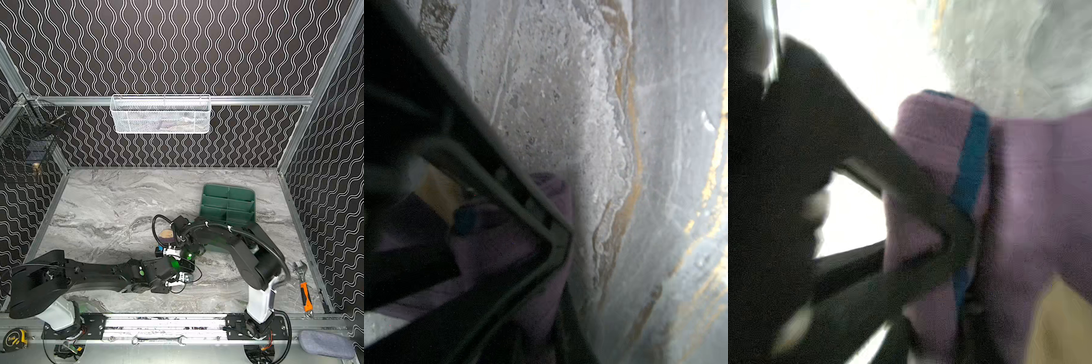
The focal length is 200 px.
far object the surface at column 1043, row 14 vs the surface at column 859, row 34 ... surface at column 859, row 34
the surface at column 1061, row 49 distance to camera (inches) ... 3
the surface at column 859, row 34 → the surface at column 998, row 113 length (inches) ... 4
spatial distance the surface at column 1075, row 42 to the surface at column 803, row 38 (inches) ... 6
camera-to-surface at column 1023, row 66 distance (inches) ... 3
the surface at column 1075, row 42 z distance from camera (inches) ... 3
the surface at column 998, row 113 distance from viewpoint (inches) ... 3
viewer distance to the surface at column 803, row 38 (inches) ... 6
